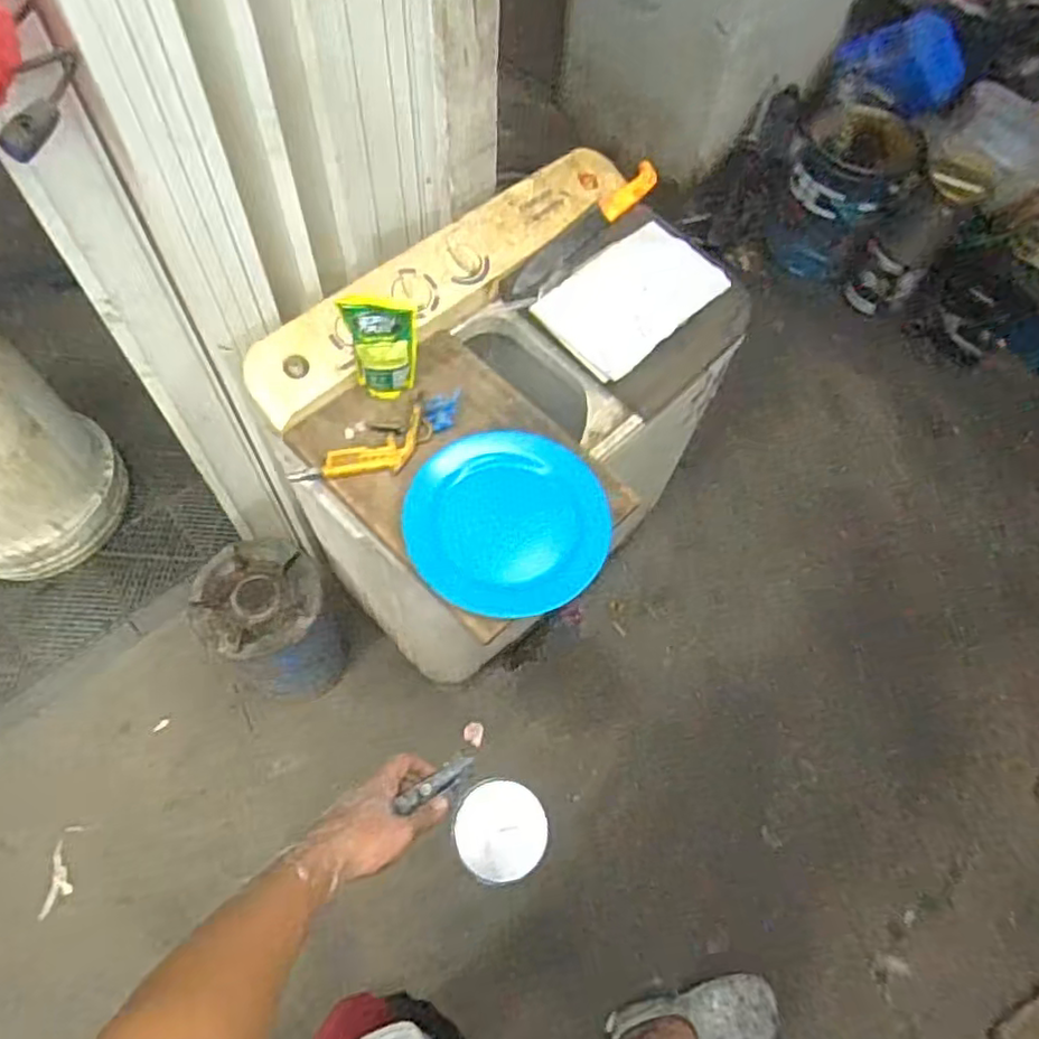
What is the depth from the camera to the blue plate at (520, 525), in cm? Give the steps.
Edges: (400, 525), (614, 525)
True size across the line of sight: about 26.2 cm
Size in pixels = 614 - 400 = 214 px
Focal length: about 710 px
Depth = focal length * true size / size in pixels = 710 * 26.2 / 214 = 86.9 cm
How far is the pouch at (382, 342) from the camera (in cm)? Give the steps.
Edges: (377, 299), (377, 398)
True size across the line of sight: about 12.6 cm
Size in pixels = 398 - 299 = 99 px
Depth = focal length * true size / size in pixels = 710 * 12.6 / 99 = 90.4 cm
